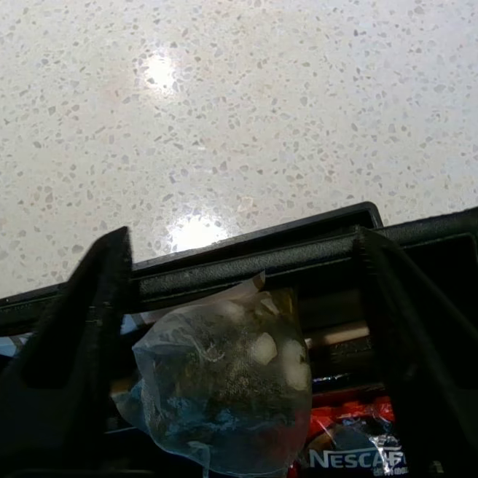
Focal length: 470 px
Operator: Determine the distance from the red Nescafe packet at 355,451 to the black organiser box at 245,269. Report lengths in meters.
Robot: ~0.077 meters.
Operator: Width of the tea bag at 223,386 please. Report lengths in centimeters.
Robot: ~4.7 centimeters.
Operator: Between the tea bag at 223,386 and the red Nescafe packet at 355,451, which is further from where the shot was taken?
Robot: The red Nescafe packet.
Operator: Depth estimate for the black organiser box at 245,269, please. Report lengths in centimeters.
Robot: ~12.8 centimeters.
